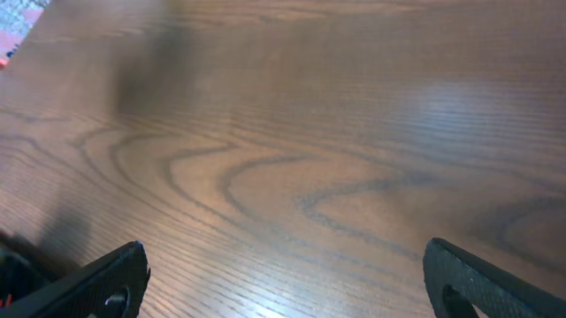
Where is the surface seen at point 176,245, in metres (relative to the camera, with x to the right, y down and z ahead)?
(-0.108, 0.091, 0.298)

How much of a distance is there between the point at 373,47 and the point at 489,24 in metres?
0.100

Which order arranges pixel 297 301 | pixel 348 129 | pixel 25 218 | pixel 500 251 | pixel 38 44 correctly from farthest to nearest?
pixel 38 44
pixel 25 218
pixel 348 129
pixel 297 301
pixel 500 251

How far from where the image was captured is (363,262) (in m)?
0.222

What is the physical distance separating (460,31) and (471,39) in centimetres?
1.4

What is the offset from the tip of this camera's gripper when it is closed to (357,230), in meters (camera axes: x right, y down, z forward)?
(0.063, 0.025, 0.138)

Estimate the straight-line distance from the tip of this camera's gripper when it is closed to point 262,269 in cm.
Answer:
17.1

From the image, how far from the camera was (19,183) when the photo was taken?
18.59 inches

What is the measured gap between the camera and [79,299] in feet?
0.222

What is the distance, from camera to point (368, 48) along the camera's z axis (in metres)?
0.297

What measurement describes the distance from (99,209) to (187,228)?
15.1cm

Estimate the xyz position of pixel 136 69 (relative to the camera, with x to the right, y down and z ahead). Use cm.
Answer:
(-23.2, -14.3, 45.9)

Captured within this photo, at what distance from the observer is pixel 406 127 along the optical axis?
0.249m

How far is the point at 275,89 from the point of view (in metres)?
0.326

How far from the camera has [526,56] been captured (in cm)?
23.2

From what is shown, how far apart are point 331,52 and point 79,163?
393mm

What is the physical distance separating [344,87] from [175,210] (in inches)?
8.80

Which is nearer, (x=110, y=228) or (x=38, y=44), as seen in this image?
(x=110, y=228)

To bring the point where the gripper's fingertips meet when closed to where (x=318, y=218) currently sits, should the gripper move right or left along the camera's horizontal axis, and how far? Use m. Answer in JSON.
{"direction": "right", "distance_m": 0.033}

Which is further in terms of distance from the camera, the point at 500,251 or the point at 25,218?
the point at 25,218

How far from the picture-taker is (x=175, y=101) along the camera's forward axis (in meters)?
0.389

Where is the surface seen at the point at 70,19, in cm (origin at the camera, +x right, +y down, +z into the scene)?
(-48.8, -32.1, 66.0)

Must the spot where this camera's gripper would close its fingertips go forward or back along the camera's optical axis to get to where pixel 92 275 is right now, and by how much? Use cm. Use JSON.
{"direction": "back", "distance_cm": 2.2}

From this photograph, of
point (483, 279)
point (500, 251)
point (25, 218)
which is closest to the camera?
point (483, 279)

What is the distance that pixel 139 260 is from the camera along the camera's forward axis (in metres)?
0.093

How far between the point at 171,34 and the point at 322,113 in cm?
31.6

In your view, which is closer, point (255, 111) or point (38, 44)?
point (255, 111)
